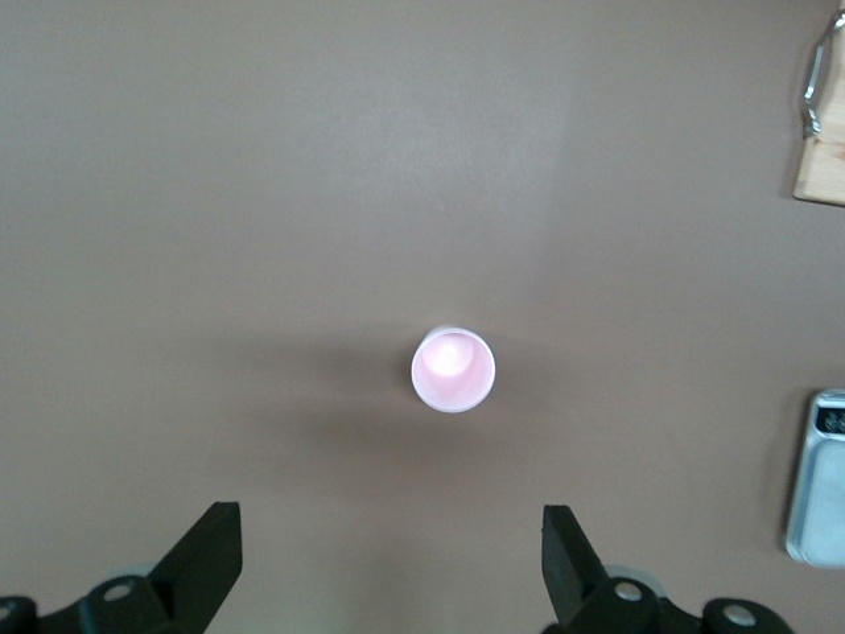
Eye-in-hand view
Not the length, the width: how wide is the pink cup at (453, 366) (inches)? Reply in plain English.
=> The real-world width of the pink cup at (453, 366) is close to 3.4 inches.
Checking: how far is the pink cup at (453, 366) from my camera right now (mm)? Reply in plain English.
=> From where the picture was taken, the pink cup at (453, 366) is about 545 millimetres away.
